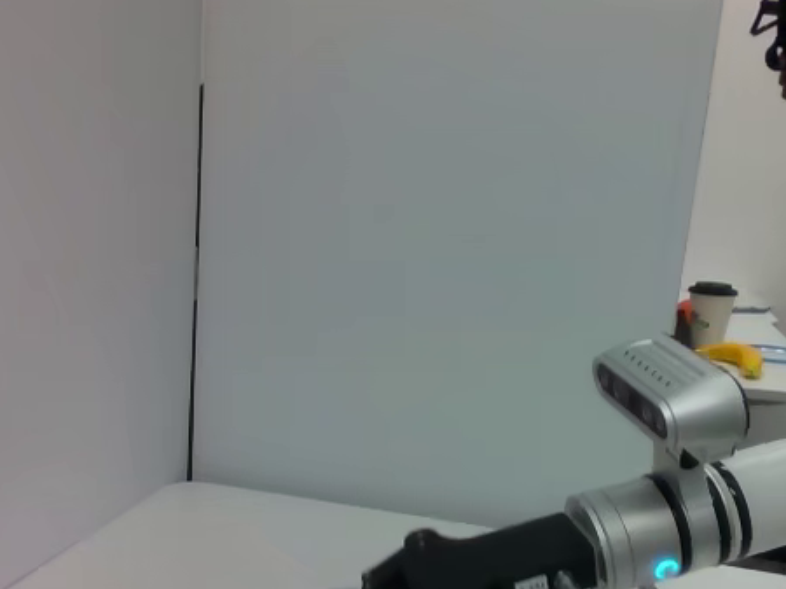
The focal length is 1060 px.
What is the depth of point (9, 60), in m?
0.62
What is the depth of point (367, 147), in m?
0.84
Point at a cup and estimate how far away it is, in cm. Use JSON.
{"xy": [711, 296], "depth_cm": 195.8}
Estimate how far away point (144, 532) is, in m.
0.82
